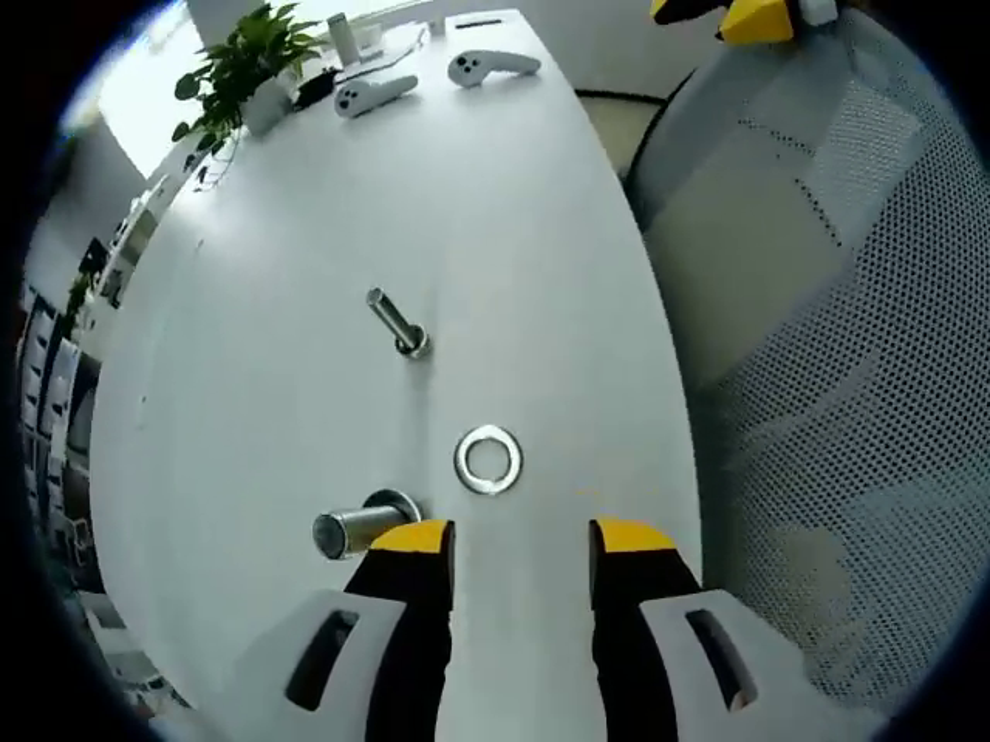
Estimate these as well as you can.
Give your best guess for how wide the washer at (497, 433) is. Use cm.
3.6 centimetres
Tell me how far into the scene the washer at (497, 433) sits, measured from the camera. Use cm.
17.2 centimetres
